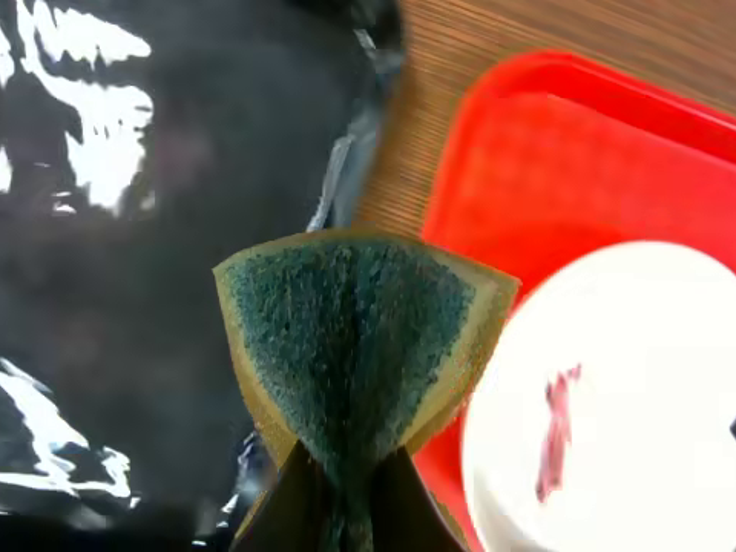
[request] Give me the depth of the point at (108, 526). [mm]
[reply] Approx. 228 mm.
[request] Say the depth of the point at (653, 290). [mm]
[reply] Approx. 260 mm.
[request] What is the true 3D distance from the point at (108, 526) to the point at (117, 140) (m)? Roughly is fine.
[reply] Approx. 0.18 m.
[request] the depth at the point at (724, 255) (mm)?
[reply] Approx. 271 mm.
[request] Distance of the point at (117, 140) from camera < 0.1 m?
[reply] No.
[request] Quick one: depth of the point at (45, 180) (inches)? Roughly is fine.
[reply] Approx. 8 in.
